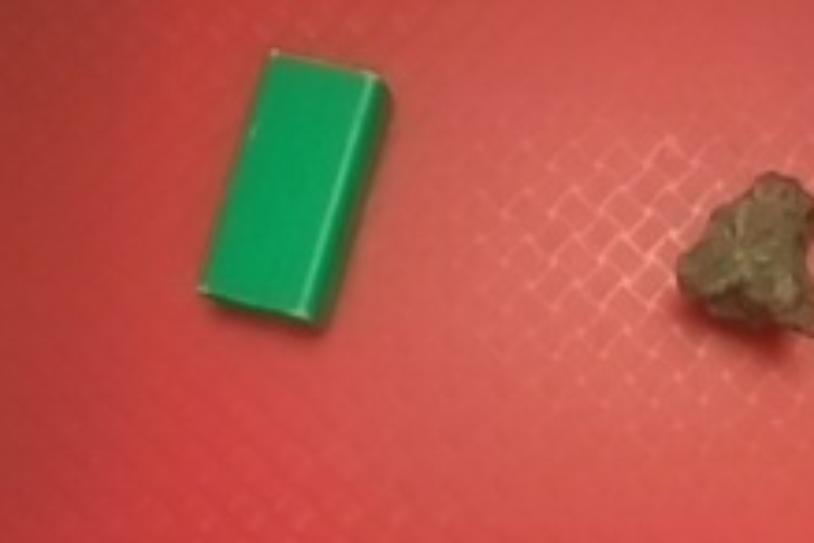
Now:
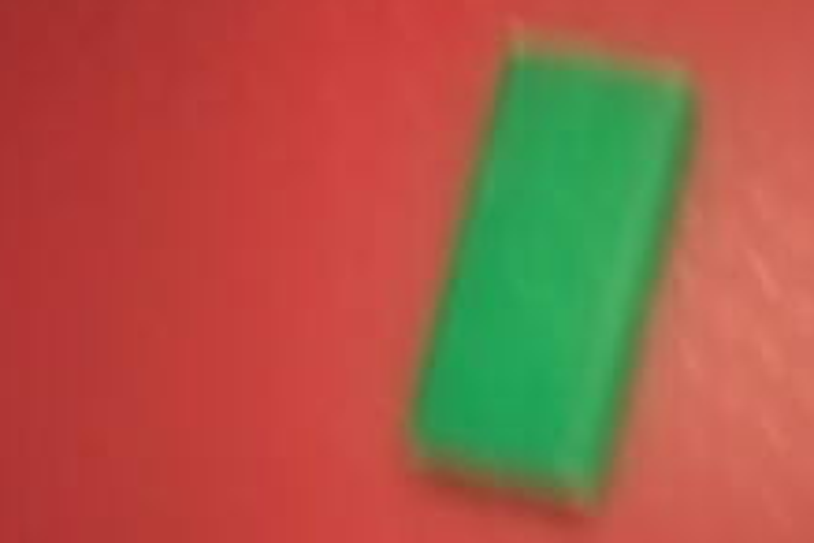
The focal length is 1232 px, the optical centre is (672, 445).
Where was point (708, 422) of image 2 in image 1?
[397, 288]
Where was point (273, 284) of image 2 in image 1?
[129, 205]
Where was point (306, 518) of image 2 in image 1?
[147, 350]
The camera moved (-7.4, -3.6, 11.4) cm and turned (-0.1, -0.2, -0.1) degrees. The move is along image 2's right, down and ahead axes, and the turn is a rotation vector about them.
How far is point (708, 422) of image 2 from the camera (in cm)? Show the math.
Same point in image 1: (397, 288)
Lens distortion: small
Without the rotation = (397, 288) rotated by (0.1, 0.2, 0.1) degrees = (402, 285)
Disparity in x = 402 − 708 = -306 px
Pixels from centre = 402 − 672 = -270 px
Depth = (focal length × move right − pixels from centre × move ahead) ÷ disparity = (1232 × (-7.4) − (-270) × 11.4) ÷ (-306) = (-9116.8 − (-3078)) ÷ (-306) = -6038.8 ÷ (-306) = 19.7 cm
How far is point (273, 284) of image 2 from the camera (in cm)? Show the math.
Same point in image 1: (129, 205)
Lens distortion: too large to triangulate
Estimated depth ≈ 19.8 cm
